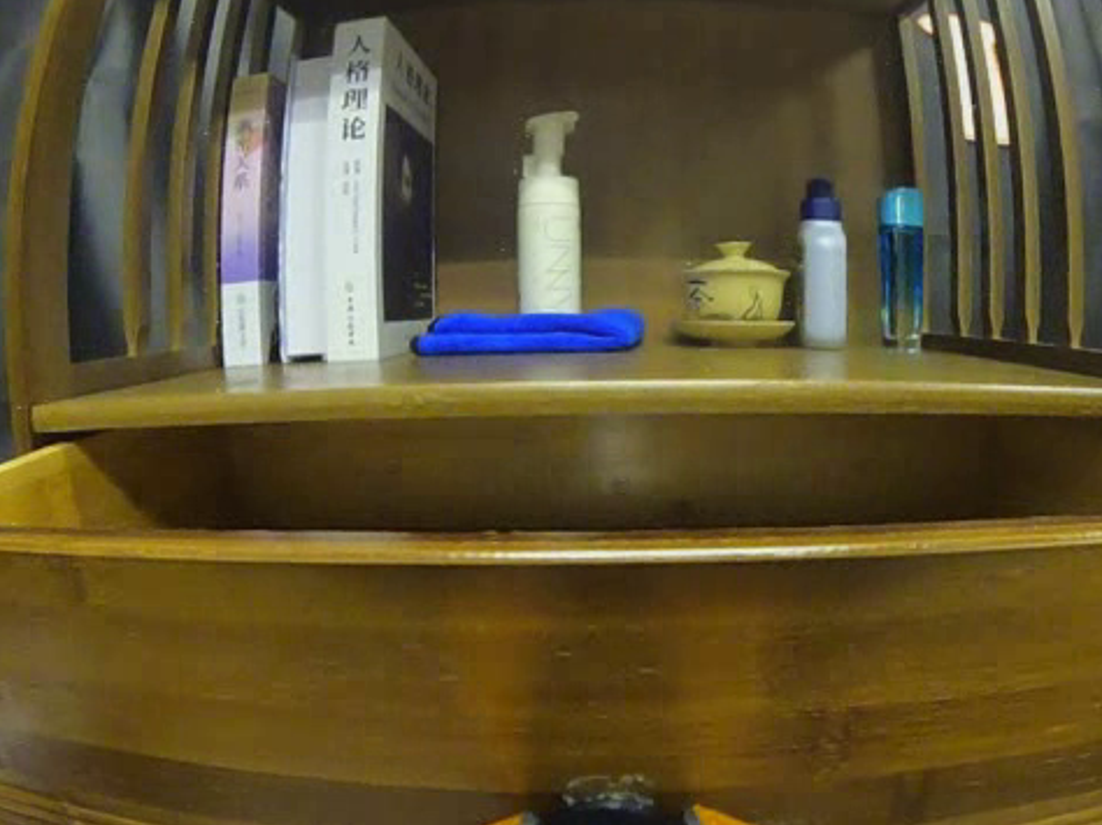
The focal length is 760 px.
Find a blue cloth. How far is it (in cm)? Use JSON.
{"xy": [468, 333], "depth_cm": 47.1}
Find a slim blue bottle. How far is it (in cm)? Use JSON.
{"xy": [903, 270], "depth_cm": 52.4}
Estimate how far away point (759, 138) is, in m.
0.571
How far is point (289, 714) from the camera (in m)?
0.145
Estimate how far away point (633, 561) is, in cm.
13.5
